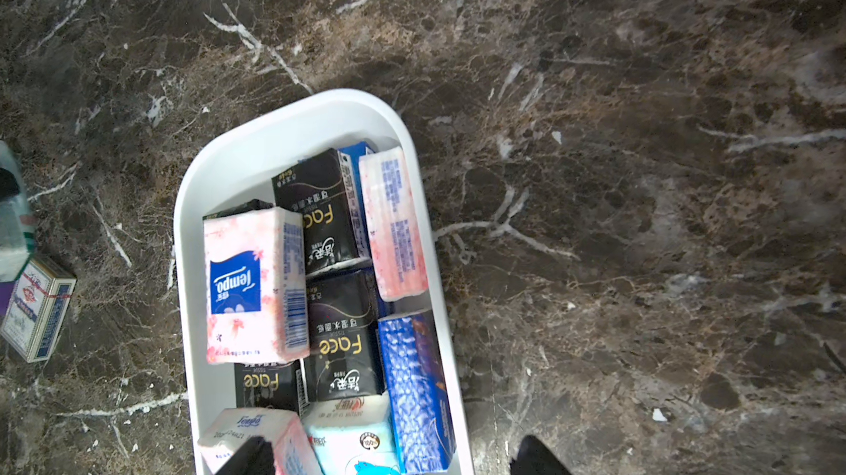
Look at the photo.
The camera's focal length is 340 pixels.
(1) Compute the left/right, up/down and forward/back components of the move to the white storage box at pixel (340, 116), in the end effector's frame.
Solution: Left by 2.9 centimeters; up by 6.8 centimeters; forward by 14.7 centimeters
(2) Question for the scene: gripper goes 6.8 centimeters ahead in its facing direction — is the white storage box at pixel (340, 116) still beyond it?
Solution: Yes
